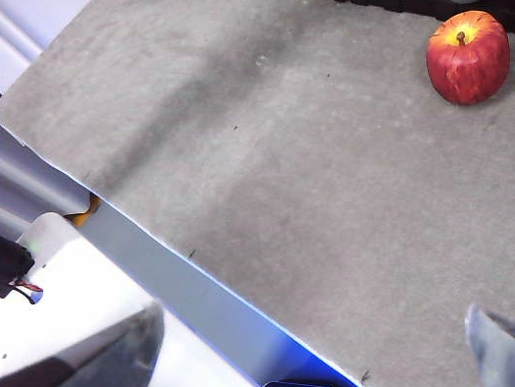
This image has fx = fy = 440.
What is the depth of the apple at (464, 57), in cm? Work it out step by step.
Real span ~ 6.9 cm
Endpoints: (426, 57), (510, 57)
Span in pixels = 510 - 426 = 84 px
Distance = focal length * real span / span in pixels = 440 * 6.9 / 84 = 36.1 cm
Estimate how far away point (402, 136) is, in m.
0.43
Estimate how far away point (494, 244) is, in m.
0.35
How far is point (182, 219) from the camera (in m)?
0.48
